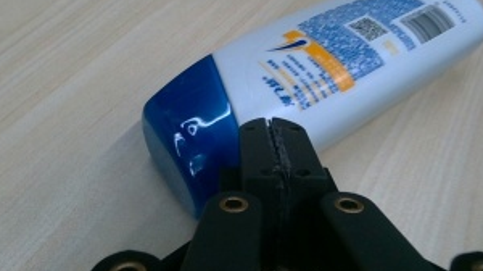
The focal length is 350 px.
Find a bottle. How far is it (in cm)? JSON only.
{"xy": [322, 68], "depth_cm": 12.9}
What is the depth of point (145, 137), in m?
0.13
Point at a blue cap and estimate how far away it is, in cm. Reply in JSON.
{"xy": [189, 120], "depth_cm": 11.3}
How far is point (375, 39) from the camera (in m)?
0.14
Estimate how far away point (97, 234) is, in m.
0.12
